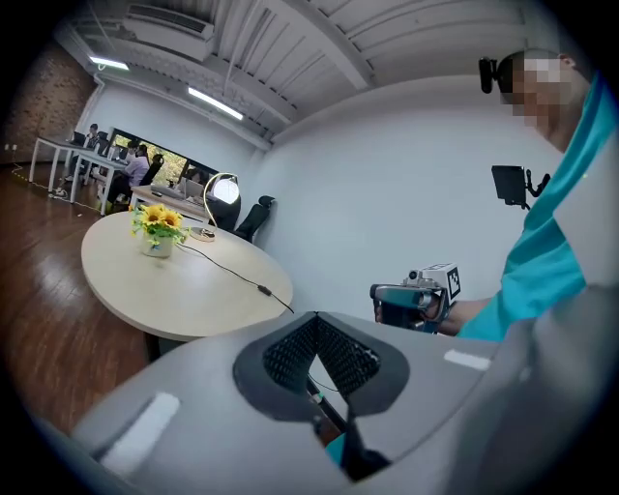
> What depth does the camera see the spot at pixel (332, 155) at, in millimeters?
Roughly 1681 millimeters.
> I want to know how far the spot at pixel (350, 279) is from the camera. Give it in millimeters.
Roughly 1143 millimeters.
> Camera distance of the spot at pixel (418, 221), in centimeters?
Roughly 87.6 centimeters.
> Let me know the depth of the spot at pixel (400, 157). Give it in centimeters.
Roughly 103.8 centimeters.
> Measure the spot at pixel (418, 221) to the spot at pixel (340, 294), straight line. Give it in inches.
Roughly 31.9 inches.
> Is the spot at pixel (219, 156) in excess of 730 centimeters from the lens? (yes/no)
No.
